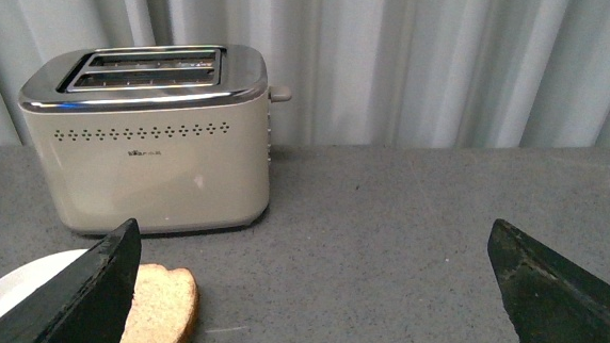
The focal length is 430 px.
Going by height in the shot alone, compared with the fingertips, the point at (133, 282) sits lower.
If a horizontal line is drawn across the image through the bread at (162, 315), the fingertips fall above it.
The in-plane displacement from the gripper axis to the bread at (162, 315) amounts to 10 cm to the left and 25 cm down.
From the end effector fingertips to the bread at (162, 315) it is 31 cm.
